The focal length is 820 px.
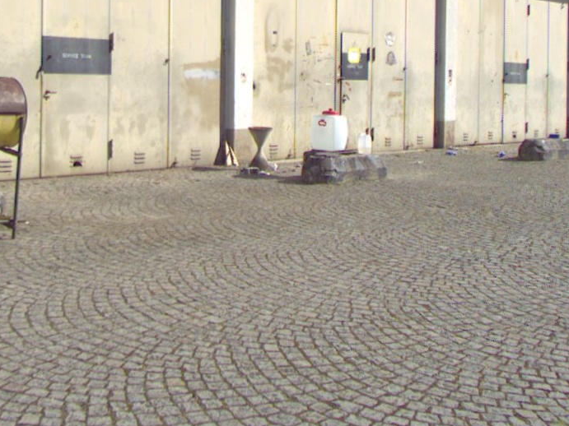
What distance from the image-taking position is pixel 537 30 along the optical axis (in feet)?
64.9

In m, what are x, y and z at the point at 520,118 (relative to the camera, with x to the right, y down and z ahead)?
(5.31, -2.11, 19.50)

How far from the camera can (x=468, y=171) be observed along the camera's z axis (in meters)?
12.8

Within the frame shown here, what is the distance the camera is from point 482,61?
1807 cm

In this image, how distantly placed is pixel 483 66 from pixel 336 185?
29.5ft

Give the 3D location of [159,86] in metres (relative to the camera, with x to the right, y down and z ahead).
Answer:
(-1.79, -1.73, 11.50)

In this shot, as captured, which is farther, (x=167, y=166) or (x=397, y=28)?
(x=397, y=28)

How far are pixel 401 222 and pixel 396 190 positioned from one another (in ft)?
7.04

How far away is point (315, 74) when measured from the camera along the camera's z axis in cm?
1402

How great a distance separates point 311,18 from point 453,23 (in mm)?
4208

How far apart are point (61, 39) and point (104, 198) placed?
2.67 meters

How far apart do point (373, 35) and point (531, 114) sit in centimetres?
631

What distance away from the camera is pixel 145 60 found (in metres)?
11.3

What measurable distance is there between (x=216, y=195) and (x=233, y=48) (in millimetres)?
3873

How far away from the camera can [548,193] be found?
34.7 ft

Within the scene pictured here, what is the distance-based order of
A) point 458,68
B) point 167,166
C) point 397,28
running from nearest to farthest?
1. point 167,166
2. point 397,28
3. point 458,68

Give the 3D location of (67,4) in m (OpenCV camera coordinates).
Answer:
(-2.83, -2.60, 10.22)

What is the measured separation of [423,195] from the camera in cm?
996

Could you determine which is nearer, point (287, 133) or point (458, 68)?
point (287, 133)

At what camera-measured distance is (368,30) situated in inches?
590

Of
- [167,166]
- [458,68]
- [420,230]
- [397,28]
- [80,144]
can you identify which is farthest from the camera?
[458,68]

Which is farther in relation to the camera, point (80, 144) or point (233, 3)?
point (233, 3)

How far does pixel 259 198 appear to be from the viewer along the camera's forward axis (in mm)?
9322
